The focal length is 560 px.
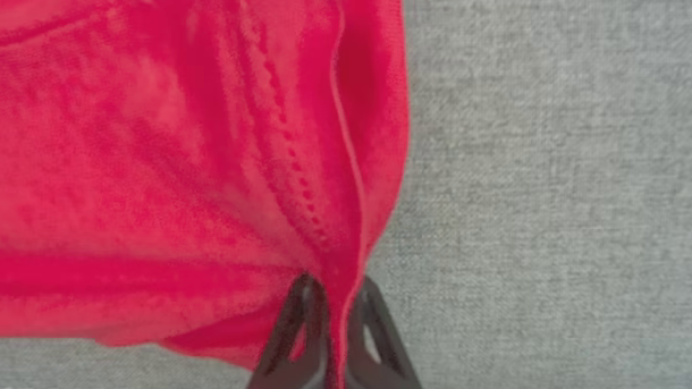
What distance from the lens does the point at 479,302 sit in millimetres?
122

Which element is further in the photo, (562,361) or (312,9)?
(562,361)

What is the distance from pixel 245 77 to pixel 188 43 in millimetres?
15

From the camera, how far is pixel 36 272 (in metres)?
0.117

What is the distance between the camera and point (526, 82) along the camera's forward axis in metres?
0.114

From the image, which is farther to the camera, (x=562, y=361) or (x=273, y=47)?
(x=562, y=361)

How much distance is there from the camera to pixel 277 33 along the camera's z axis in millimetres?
101

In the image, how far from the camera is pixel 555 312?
122mm

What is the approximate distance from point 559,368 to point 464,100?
0.212ft

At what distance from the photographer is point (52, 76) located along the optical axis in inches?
4.41

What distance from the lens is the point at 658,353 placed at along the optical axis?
0.409 feet

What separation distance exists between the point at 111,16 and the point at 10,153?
3.7 cm

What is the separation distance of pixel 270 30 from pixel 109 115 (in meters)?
0.039

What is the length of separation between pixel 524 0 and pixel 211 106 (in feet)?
0.209

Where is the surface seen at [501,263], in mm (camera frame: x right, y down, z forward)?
(33, 15, 120)

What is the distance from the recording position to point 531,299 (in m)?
0.122

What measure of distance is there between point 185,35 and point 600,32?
0.080 m

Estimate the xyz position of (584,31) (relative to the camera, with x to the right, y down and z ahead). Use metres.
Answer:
(0.046, -0.031, 0.112)

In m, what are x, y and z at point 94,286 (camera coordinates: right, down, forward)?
(-0.055, 0.020, 0.117)

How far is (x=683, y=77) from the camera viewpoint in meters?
0.114
